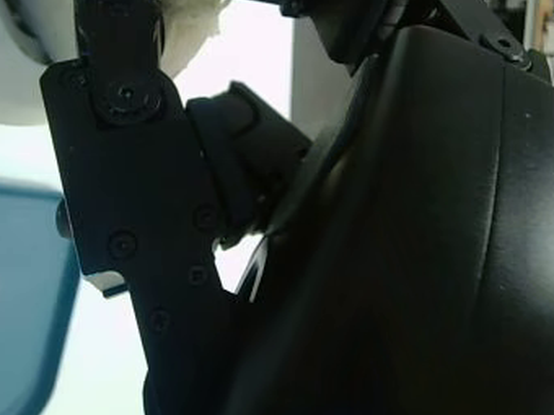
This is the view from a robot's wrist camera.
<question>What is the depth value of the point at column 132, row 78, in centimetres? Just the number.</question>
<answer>7.7</answer>
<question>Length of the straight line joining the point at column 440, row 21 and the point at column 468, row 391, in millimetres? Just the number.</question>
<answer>68</answer>
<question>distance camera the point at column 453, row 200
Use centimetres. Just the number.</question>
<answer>6.4</answer>
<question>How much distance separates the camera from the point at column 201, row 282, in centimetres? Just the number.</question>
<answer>7.3</answer>
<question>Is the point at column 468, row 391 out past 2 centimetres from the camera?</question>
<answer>Yes</answer>
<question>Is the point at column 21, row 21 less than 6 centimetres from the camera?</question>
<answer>No</answer>
